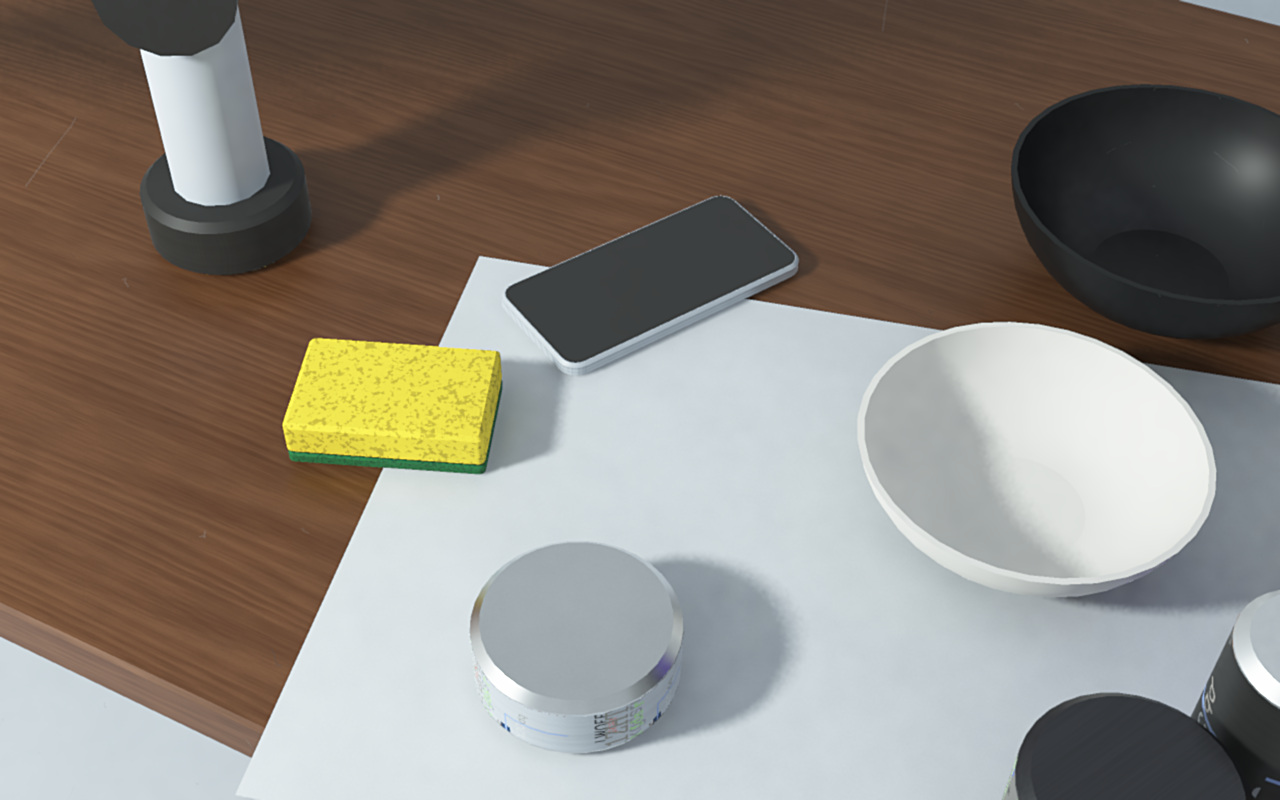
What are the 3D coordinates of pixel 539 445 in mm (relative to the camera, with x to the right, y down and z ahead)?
(-47, 21, 741)

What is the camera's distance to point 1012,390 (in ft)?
2.44

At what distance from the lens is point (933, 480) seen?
72.3 cm

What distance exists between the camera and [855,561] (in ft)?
2.28

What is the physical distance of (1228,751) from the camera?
0.51 metres

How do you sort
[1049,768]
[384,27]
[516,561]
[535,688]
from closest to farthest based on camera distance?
[1049,768], [535,688], [516,561], [384,27]

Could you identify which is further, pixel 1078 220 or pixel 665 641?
pixel 1078 220

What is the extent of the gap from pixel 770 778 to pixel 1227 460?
11.03 inches

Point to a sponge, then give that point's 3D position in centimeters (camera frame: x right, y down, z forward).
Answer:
(395, 406), at (-11.1, 0.3, 72.3)

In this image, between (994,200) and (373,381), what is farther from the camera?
(994,200)

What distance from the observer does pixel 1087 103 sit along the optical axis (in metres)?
0.84

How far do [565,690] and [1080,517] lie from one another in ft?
0.84

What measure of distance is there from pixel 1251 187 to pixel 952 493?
0.27 meters

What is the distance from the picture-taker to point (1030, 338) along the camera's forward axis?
73.6 centimetres

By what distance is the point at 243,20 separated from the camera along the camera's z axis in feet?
3.24

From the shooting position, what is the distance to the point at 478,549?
2.287 ft

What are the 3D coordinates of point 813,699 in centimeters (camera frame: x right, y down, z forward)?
(7.1, 12.2, 64.5)

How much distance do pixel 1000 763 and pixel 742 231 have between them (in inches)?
12.86
